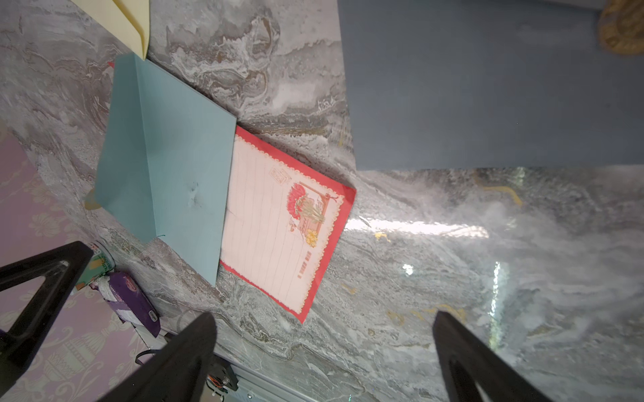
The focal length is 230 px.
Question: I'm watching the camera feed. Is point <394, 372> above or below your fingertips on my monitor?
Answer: Point <394, 372> appears below the fingertips in the photo.

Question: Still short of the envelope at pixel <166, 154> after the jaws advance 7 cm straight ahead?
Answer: yes

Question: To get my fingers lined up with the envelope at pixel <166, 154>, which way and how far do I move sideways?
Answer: It comes to 0.162 m left.

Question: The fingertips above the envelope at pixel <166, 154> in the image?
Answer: No.

